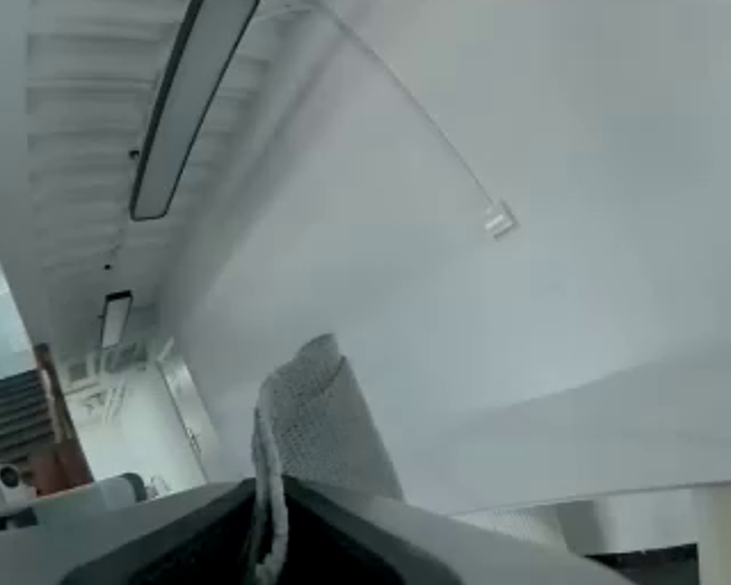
[request] Which has the larger depth value, the surface at (268, 364) or the surface at (170, 343)?
[reply] surface at (170, 343)
[request] camera to the surface at (398, 291) distance pls
Give it in m. Number only.
[reply] 1.36
[request] How far does the camera sit from the surface at (229, 405) (m)? Number only.
[reply] 2.47
[request] distance camera the surface at (259, 291)
Give it in m. Number only.
[reply] 1.89
[request] depth from camera for the surface at (565, 94)
Give it in m. Number only.
[reply] 0.87
[request] From where this photo was taken, how far away is the surface at (460, 202) (m)? Number only.
[reply] 1.14
